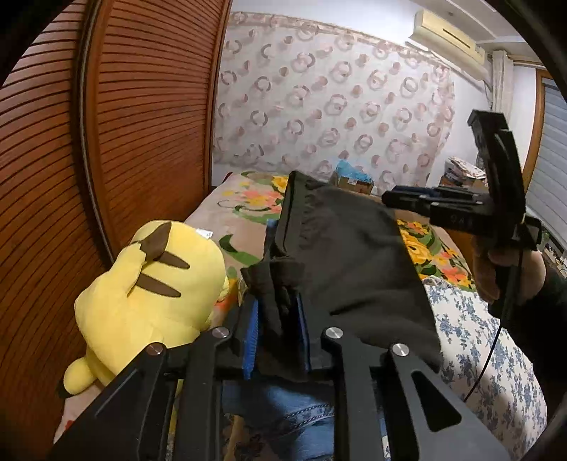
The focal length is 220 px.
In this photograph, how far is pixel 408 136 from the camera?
1.540 meters

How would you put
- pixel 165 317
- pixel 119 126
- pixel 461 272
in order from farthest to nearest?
pixel 461 272, pixel 119 126, pixel 165 317

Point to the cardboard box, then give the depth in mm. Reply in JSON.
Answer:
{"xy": [354, 182], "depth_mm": 1682}

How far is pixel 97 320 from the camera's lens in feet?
0.691

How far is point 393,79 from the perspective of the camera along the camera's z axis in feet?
4.251

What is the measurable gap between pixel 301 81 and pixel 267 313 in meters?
1.902

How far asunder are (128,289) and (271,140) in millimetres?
1776

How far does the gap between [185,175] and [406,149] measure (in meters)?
1.813

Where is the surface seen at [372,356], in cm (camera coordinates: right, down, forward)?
(3.4, 4.2, 6.5)

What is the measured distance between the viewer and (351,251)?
185mm

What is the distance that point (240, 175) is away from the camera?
118.2cm

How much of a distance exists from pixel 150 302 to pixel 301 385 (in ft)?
0.992

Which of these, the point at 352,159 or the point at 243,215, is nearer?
the point at 243,215

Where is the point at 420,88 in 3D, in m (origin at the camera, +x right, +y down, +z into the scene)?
(1.239, -1.315, 1.266)

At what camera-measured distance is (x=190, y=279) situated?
0.373 metres

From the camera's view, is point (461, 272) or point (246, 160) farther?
point (246, 160)

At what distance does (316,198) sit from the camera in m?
0.218

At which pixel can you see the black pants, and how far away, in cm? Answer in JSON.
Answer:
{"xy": [347, 255], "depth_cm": 18.1}

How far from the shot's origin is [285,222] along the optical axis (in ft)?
0.626
